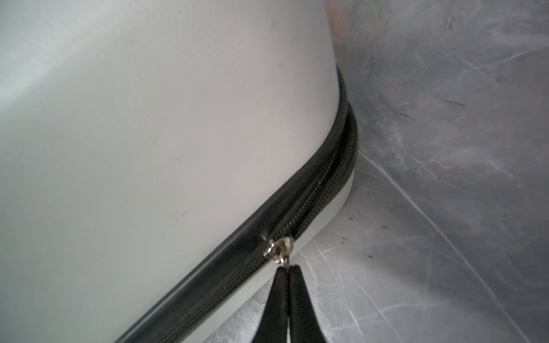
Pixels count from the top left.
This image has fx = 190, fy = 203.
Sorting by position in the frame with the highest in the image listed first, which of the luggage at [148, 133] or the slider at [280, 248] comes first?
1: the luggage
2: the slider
1: the luggage

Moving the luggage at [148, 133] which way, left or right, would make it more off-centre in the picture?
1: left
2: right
1: left

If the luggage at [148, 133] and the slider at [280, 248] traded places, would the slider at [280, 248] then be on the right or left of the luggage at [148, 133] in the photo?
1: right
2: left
2: left

